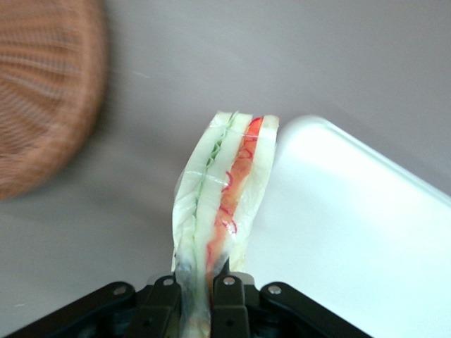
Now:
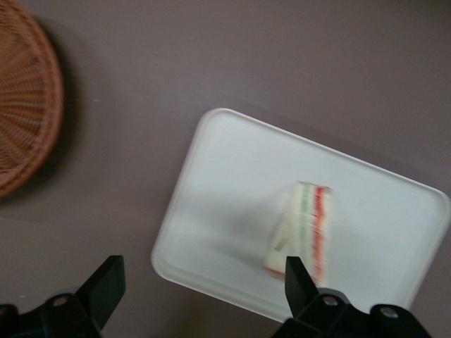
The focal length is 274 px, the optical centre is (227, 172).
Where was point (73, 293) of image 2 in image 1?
on the gripper
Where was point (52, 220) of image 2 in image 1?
[65, 225]
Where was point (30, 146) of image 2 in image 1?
[42, 129]
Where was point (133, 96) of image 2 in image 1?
[198, 78]
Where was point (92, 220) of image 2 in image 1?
[119, 232]
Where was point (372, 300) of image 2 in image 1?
out of view
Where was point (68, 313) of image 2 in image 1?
on the gripper
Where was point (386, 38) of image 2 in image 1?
out of view
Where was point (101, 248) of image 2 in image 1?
[126, 265]
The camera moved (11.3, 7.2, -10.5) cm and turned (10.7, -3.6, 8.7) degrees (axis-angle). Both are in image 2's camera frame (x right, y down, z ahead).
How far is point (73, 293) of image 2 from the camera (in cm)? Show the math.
Same point in image 1: it moves with the camera, so can't triangulate
Estimated depth: about 11.0 cm
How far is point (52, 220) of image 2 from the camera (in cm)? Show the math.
Same point in image 1: (65, 225)
Lens distortion: small
Corrected for the turn = (65, 225) rotated by (-10.7, 3.6, -8.7) degrees = (92, 302)
Disparity in y = 302 - 220 = 82 px
Pixels from centre = 302 - 172 = 130 px
Depth = (focal length * move down - pixels from centre * move ahead) / disparity = (274 * 7.2 - 130 * (-10.5)) / 82 = (1972.8 - (-1365)) / 82 = 3337.8 / 82 = 40.7 cm
